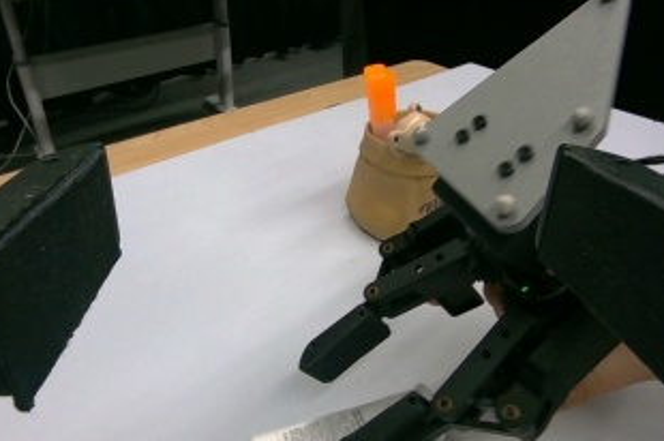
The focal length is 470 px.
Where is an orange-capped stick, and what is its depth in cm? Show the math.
Location: (378, 73)
Edges: (380, 65), (380, 138)
Span in pixels = 138 - 65 = 73 px
Actual span ~ 5.0 cm
Depth = focal length * actual span / span in pixels = 470 * 5.0 / 73 = 32.2 cm
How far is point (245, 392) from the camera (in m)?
0.25
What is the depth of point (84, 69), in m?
1.67
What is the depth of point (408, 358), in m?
0.27
